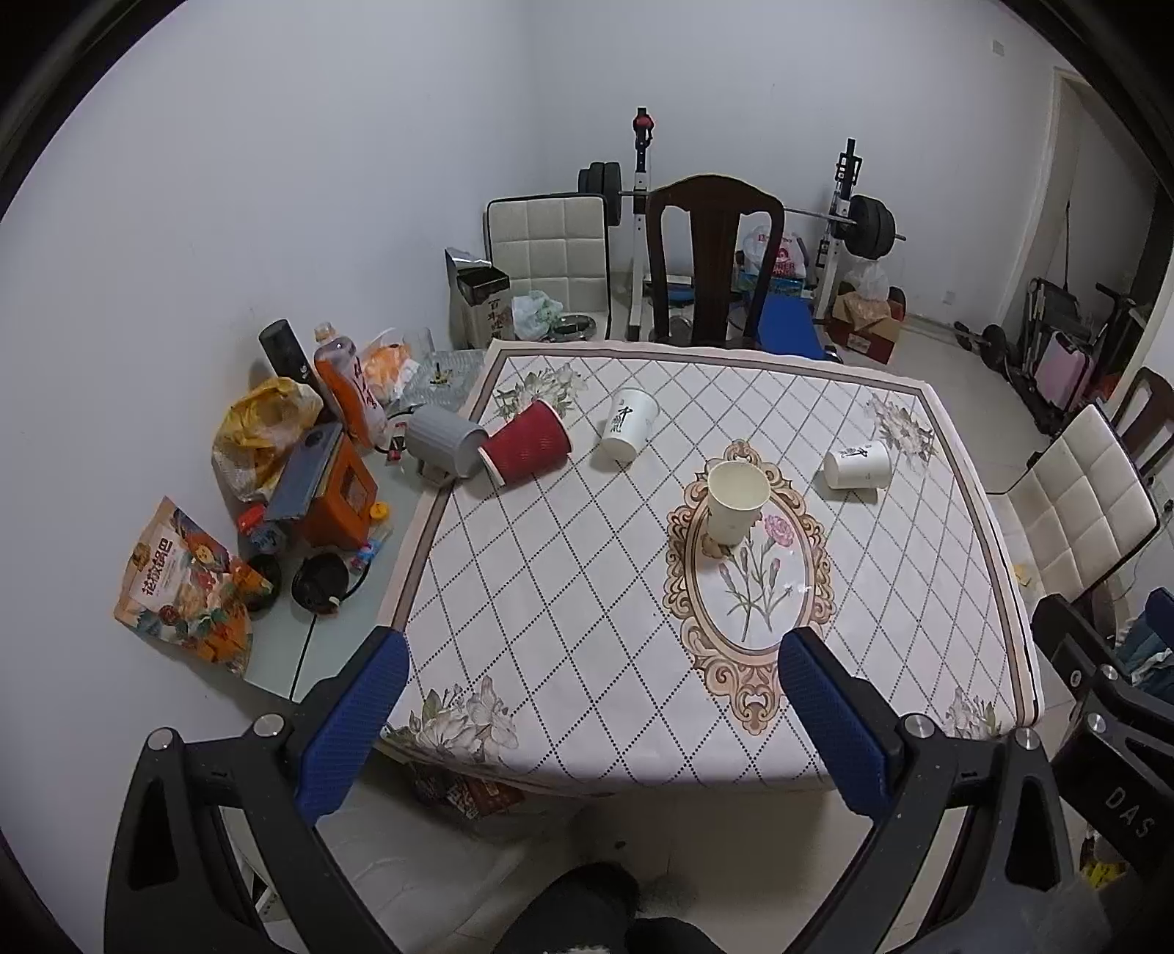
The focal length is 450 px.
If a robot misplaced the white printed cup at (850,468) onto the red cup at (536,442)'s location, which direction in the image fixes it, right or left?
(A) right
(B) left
A
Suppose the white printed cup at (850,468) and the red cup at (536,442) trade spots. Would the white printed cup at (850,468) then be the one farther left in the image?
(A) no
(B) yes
B
